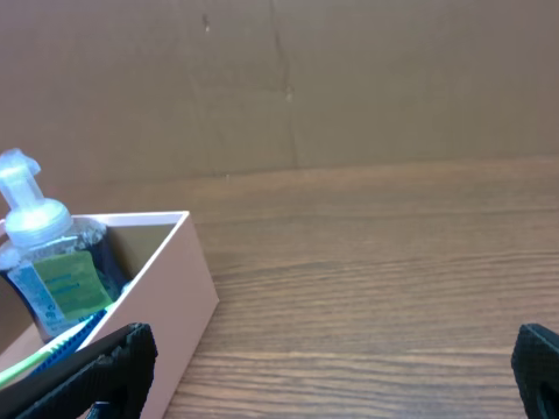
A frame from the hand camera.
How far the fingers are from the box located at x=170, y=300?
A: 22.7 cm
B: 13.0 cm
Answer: A
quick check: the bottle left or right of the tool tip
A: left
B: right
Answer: A
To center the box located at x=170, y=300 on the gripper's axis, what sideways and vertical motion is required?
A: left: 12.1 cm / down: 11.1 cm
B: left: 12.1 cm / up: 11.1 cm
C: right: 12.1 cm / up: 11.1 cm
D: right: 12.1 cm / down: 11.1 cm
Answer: A
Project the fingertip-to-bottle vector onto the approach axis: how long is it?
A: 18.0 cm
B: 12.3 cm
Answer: A
